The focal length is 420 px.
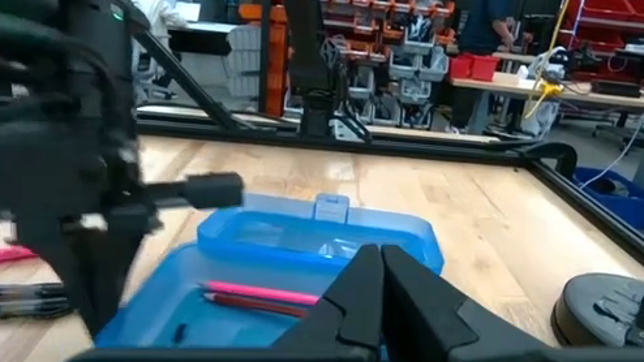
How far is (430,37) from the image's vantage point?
205.7 centimetres

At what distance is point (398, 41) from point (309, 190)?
1764mm

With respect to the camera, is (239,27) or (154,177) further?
(239,27)

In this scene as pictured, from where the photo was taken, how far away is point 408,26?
2065 millimetres

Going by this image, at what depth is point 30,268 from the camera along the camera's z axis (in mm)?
351

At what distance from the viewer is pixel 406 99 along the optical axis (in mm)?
2177

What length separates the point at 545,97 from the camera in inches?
82.56

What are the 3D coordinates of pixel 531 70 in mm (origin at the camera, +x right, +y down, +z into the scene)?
(1134, -597, 2278)

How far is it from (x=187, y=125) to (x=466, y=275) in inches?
19.23

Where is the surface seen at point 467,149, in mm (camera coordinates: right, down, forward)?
(248, -54, 721)

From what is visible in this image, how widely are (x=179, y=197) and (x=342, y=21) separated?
6.775 feet

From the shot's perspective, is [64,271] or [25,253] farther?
[25,253]

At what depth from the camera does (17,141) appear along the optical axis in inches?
7.39

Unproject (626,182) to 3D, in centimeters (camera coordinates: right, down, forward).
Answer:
(181.2, 1.1, 246.4)

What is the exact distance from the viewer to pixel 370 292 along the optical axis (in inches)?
3.03

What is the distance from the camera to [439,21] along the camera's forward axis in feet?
6.725

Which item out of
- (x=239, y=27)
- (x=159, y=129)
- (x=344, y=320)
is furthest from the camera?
(x=239, y=27)

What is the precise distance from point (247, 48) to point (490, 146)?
6.717ft

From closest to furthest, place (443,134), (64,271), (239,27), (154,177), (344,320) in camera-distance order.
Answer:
(344,320)
(64,271)
(154,177)
(443,134)
(239,27)

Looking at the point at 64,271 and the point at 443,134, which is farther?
the point at 443,134

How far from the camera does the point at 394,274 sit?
0.085m

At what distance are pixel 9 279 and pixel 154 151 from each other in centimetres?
30.5

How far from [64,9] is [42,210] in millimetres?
105
